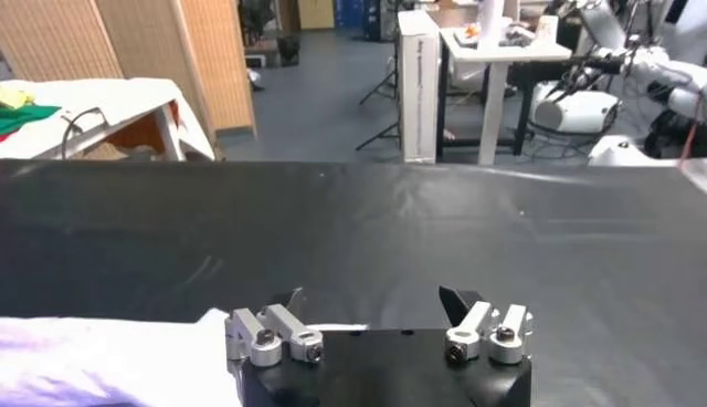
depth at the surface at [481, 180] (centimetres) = 52.4
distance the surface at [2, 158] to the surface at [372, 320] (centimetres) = 80.9
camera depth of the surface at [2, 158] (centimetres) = 69.4
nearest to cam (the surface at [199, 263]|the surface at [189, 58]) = surface at [199, 263]
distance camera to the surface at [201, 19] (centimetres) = 210.5
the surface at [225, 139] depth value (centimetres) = 276.0
